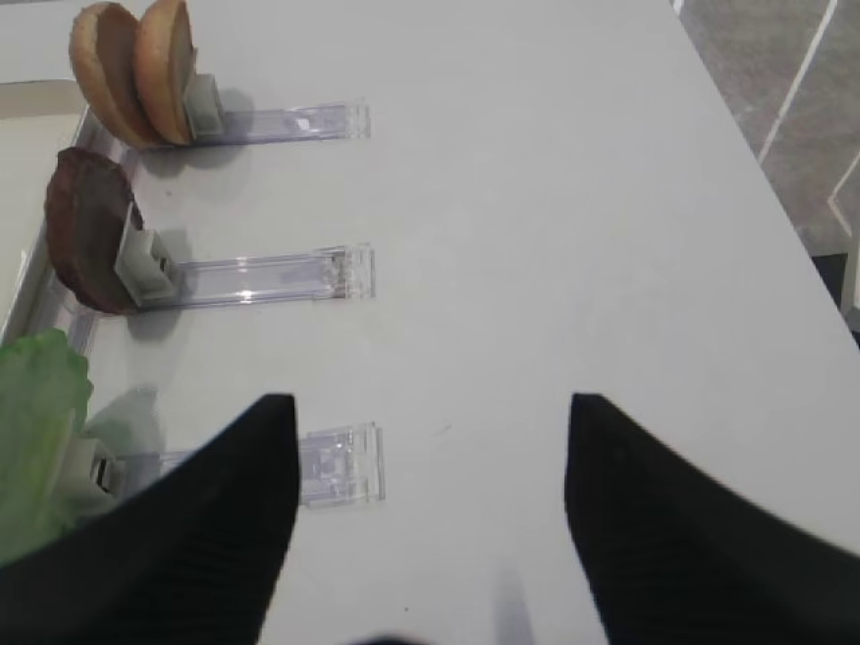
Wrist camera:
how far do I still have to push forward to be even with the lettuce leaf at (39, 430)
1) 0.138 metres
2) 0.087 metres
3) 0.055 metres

1) 0.138 metres

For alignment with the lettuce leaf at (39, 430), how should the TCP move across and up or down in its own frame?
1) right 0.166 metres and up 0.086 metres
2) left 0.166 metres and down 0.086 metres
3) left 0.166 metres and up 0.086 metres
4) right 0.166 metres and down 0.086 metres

2) left 0.166 metres and down 0.086 metres

